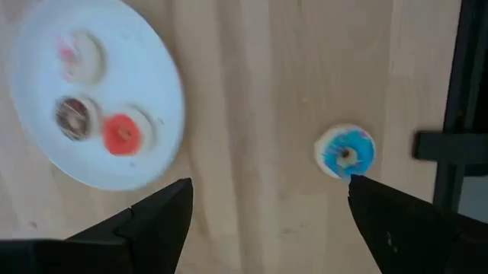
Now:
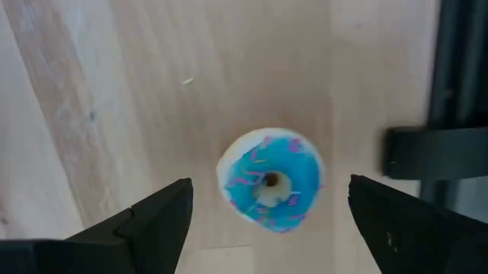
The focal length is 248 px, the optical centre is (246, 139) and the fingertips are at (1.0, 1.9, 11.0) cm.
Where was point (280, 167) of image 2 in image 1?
[353, 145]
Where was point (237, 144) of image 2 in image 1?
[330, 131]
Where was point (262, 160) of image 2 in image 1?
[343, 140]
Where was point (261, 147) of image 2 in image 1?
[344, 132]
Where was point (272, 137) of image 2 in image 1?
[349, 129]
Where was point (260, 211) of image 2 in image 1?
[338, 168]
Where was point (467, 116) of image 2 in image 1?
[469, 127]
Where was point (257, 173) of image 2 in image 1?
[340, 148]
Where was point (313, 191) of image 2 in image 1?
[370, 160]
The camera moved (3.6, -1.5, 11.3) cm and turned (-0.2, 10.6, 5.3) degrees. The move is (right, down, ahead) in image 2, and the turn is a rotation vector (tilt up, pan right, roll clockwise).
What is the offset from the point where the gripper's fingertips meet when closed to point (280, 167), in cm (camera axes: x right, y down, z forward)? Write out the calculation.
Same point in image 1: (353, 145)
Lens distortion: small
Without the rotation = (353, 145) rotated by (0.2, -10.6, -5.3) degrees = (302, 137)
Disparity in y = 137 − 167 = -30 px
Pixels from centre = 137 − 139 = -2 px
Depth = (focal length × move down − pixels from centre × move ahead) ÷ disparity = (248 × (-1.5) − (-2) × 11.3) ÷ (-30) = (-372 − (-22.6)) ÷ (-30) = -349.4 ÷ (-30) = 11.6 cm
Right of the camera = (x − centre x) × depth ÷ focal length = (280 − 246) × 11.6 ÷ 248 = 1.6 cm
Down from the camera = (y − centre y) × depth ÷ focal length = (167 − 139) × 11.6 ÷ 248 = 1.3 cm
From the fingertips = (right, down, depth) − fingertips = (1.6, 1.3, 11.6) − (1.0, 1.9, 11.0) = (0.6, -0.6, 0.6) cm
Is that point where the fingertips would close? maybe
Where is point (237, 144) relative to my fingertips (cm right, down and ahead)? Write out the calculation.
Same point in image 1: (330, 131)
Lens distortion: small
Without the rotation = (330, 131) rotated by (0.2, -10.6, -5.3) degrees = (280, 125)
Disparity in x = 280 − 237 = 43 px
Pixels from centre = 280 − 246 = 34 px
Depth = (focal length × move right − pixels from centre × move ahead) ÷ disparity = (248 × 3.6 − 34 × 11.3) ÷ 43 = (892.8 − 384.2) ÷ 43 = 508.6 ÷ 43 = 11.8 cm
Right of the camera = (x − centre x) × depth ÷ focal length = (237 − 246) × 11.8 ÷ 248 = -0.4 cm
Down from the camera = (y − centre y) × depth ÷ focal length = (144 − 139) × 11.8 ÷ 248 = 0.2 cm
From the fingertips = (right, down, depth) − fingertips = (-0.4, 0.2, 11.8) − (1.0, 1.9, 11.0) = (-1.4, -1.7, 0.8) cm
Is that point where the fingertips would close? maybe
